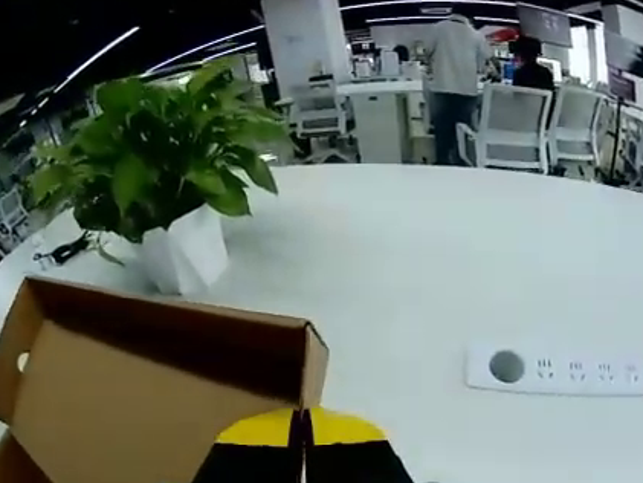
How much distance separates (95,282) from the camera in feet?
1.80

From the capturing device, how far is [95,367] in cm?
17.2

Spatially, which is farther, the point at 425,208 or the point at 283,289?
the point at 425,208

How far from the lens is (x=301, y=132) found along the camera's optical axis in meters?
3.09

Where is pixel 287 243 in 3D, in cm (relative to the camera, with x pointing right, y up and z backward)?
(-5.7, -0.4, -54.8)

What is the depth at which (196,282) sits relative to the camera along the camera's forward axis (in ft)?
1.52

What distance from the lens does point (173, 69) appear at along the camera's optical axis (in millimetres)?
5151

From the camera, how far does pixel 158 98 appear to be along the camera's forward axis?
337mm

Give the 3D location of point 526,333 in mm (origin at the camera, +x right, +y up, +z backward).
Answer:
(237, -100, -304)

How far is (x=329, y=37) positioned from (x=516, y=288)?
17.832 ft

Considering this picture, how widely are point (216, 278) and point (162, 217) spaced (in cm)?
15.1

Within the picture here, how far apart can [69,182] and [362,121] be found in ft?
9.36

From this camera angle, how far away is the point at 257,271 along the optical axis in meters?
0.49

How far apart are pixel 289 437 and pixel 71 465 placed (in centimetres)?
17.7

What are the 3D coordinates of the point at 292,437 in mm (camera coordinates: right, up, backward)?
(-8, -59, -83)

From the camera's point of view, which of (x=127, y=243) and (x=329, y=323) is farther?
(x=127, y=243)

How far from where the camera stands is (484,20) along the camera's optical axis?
4.66 m

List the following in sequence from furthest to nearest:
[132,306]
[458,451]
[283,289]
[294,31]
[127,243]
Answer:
[294,31], [127,243], [283,289], [458,451], [132,306]

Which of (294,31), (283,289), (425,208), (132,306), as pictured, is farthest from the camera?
(294,31)

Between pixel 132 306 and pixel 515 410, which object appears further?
pixel 515 410

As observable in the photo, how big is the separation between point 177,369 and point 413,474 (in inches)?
8.03

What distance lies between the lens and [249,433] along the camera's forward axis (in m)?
0.09

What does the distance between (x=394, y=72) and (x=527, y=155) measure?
3.74 m
